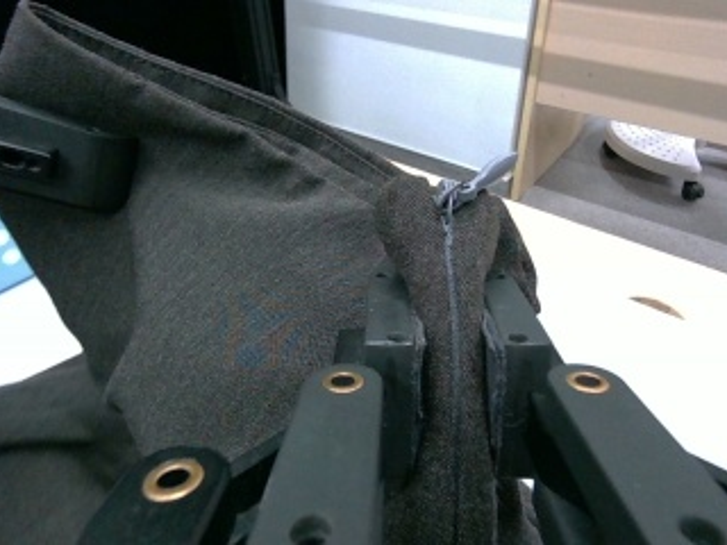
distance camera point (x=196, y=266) 14.0 cm
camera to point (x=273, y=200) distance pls 14.3 cm
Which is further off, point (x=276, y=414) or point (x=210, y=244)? point (x=210, y=244)
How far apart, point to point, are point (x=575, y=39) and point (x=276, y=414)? 136.0 cm
